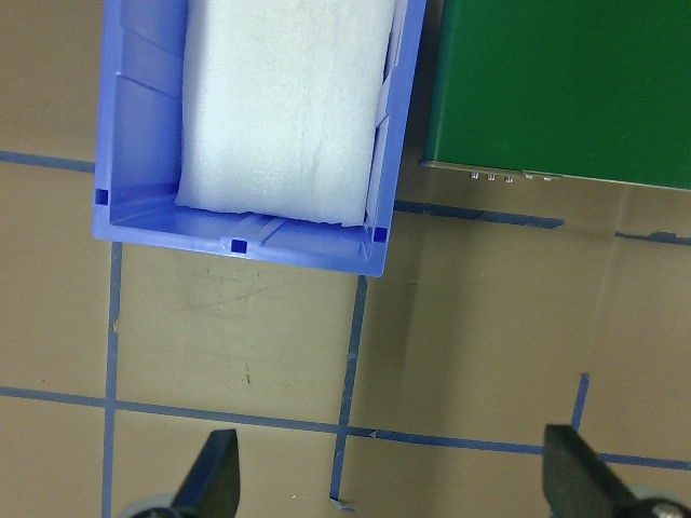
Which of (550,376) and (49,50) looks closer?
(49,50)

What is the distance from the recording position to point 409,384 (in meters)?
0.506

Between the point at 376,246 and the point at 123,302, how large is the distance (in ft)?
0.931

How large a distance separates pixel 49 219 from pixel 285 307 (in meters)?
0.237

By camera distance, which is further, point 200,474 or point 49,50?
point 49,50

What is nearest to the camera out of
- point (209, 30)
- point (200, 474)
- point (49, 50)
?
point (200, 474)

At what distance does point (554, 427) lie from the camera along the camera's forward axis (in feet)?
0.464

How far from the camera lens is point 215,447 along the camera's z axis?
0.132 metres

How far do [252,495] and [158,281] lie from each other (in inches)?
9.79

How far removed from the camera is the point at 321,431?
0.516m

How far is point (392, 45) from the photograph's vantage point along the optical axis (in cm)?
38.7

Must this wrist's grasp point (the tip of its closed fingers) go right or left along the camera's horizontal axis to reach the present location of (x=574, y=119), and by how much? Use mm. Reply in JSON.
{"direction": "right", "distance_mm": 163}

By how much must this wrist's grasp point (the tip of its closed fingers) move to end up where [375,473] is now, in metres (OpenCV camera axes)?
(0.014, 0.168, 0.365)

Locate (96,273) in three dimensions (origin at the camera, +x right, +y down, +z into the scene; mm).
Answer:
(-244, 15, 481)

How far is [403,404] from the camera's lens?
510mm

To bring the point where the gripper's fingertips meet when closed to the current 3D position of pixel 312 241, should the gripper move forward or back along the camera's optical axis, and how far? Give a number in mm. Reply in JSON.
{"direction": "forward", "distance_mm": 223}

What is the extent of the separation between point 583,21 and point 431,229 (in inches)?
8.14

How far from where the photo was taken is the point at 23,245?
47.5 cm

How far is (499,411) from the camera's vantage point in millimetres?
513

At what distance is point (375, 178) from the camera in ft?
1.274

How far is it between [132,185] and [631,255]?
44.9 centimetres

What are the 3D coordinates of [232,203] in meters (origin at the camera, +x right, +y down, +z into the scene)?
(-0.103, -0.048, 0.438)

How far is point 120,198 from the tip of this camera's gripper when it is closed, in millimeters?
270

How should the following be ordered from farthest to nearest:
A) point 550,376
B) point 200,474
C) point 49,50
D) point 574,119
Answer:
point 550,376 → point 49,50 → point 574,119 → point 200,474

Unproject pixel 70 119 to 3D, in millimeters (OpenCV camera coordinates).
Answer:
(-254, -126, 453)

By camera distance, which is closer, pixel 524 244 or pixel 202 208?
pixel 202 208

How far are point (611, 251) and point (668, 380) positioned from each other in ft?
0.502
